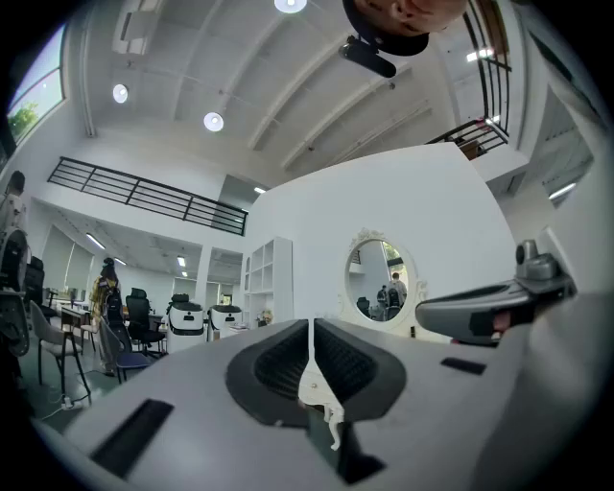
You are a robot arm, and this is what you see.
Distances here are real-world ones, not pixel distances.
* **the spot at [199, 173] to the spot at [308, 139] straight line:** 3.46 m.
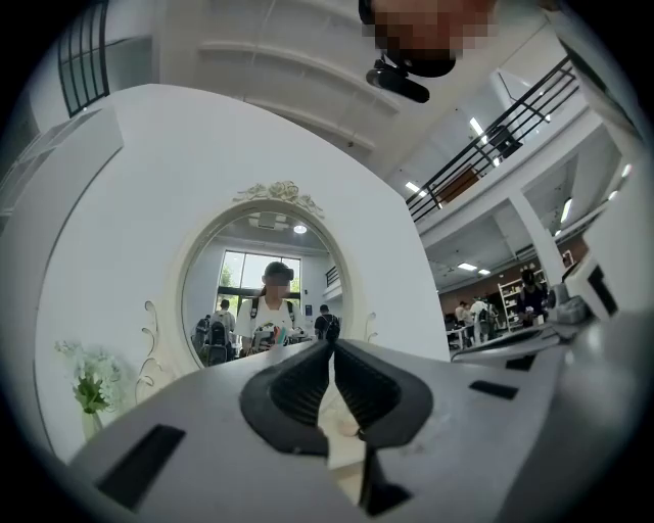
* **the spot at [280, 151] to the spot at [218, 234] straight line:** 0.54 m.
